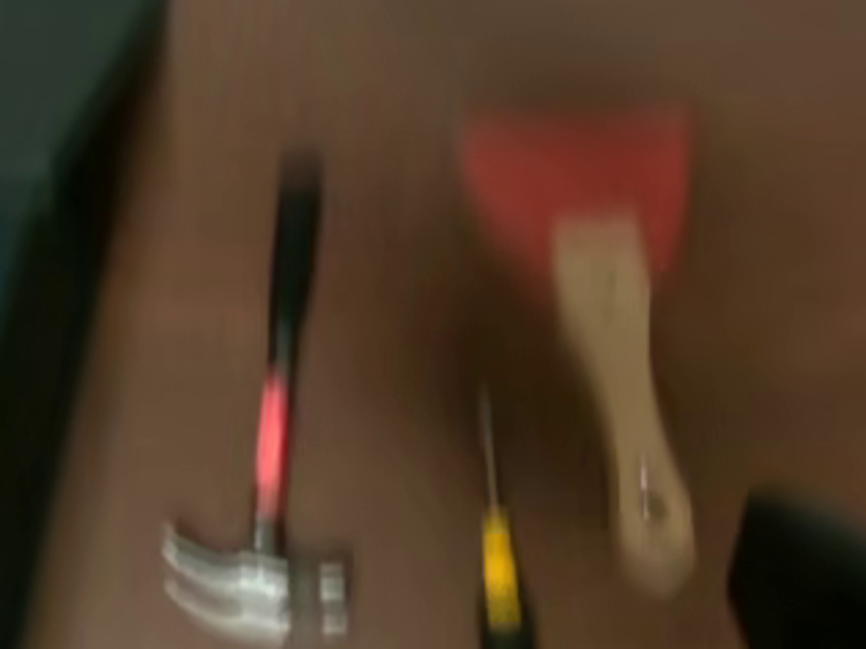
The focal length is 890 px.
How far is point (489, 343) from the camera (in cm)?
35.1
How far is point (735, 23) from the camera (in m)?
0.417
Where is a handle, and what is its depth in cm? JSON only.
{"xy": [598, 250], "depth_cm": 34.9}
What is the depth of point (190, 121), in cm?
40.4
